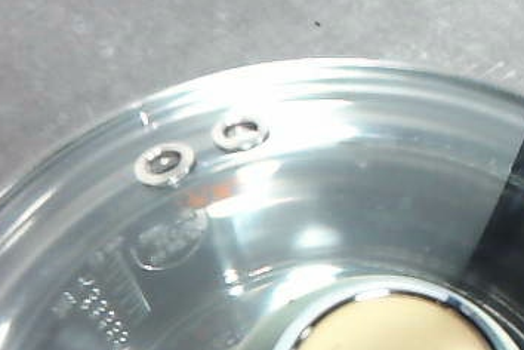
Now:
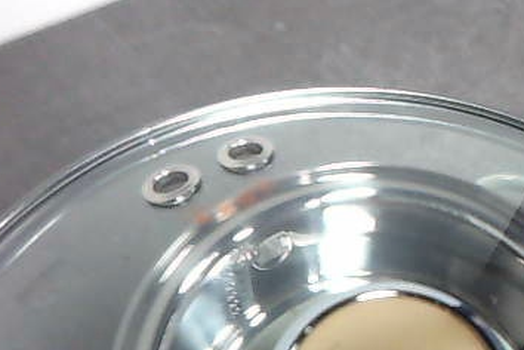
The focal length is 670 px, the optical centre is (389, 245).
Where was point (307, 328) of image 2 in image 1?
moved
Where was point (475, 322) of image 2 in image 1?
moved
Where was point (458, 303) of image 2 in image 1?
moved
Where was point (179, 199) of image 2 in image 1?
moved
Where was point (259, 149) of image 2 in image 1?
moved
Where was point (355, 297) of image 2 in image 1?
moved
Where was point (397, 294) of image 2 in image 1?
moved
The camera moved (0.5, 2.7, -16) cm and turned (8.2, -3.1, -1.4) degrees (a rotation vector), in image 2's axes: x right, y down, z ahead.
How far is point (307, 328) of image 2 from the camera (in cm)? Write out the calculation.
Same point in image 1: it moved, so can't triangulate
Estimated depth ≈ 11.5 cm
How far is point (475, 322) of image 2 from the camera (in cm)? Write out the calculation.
Same point in image 1: it moved, so can't triangulate
Estimated depth ≈ 11.8 cm
